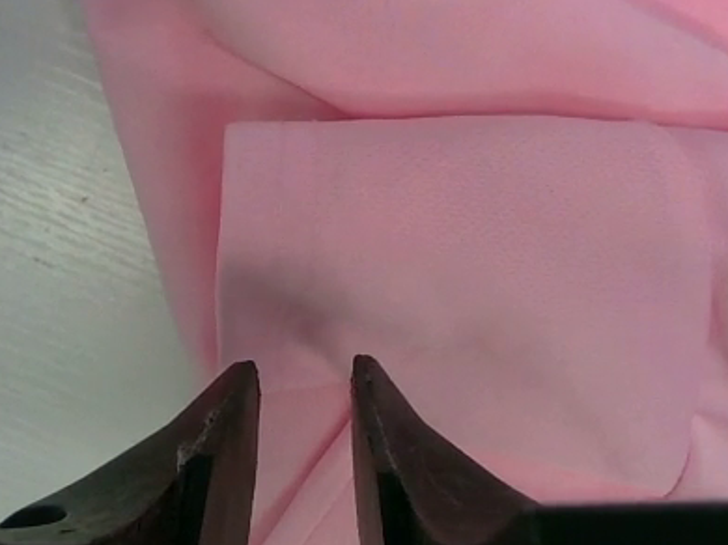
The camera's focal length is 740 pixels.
From the surface at x=378, y=411 to the surface at x=196, y=404 it is 29 millimetres.
Weighing the surface at x=338, y=96 against the surface at x=196, y=404 for camera distance, the nearer is the surface at x=196, y=404.
The range from the camera to the surface at x=652, y=127 is 164 millimetres.
